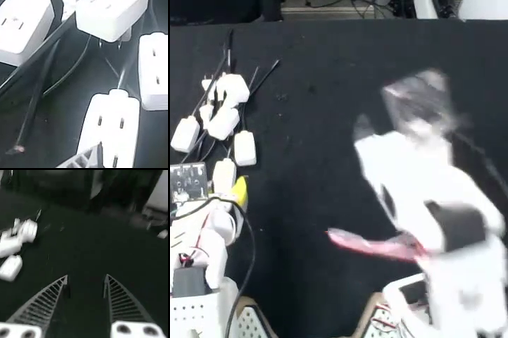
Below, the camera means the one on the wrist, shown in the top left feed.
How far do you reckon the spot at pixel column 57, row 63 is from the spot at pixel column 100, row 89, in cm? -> They're about 3.5 centimetres apart.
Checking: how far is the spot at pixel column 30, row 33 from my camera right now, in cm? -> I'd say 21.8 centimetres.
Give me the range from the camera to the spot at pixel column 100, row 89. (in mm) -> The camera is 217 millimetres from the spot at pixel column 100, row 89.
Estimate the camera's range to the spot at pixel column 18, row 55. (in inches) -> Its depth is about 8.4 inches.
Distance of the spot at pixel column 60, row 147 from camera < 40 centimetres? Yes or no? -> Yes.
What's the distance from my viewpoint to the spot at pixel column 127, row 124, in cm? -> Somewhere near 18.2 centimetres.
